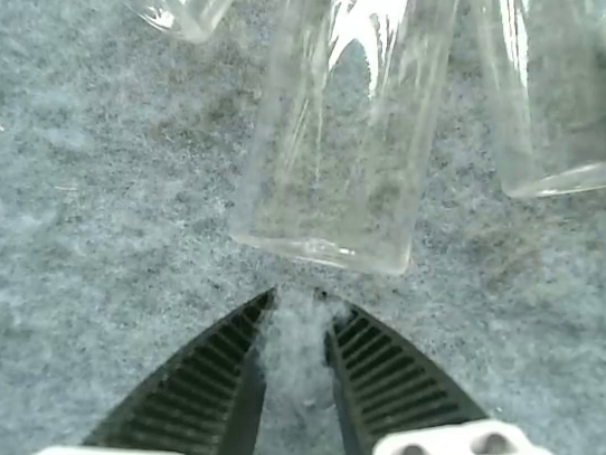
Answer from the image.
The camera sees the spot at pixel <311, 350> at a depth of 4.8 in.
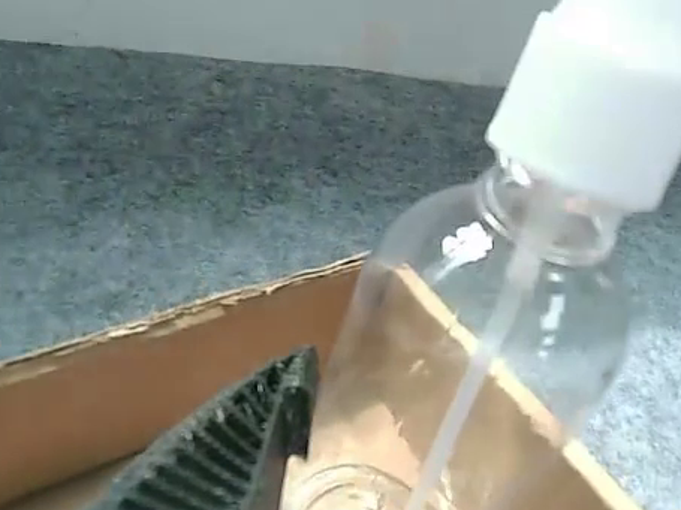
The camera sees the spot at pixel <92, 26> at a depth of 11.3 in.
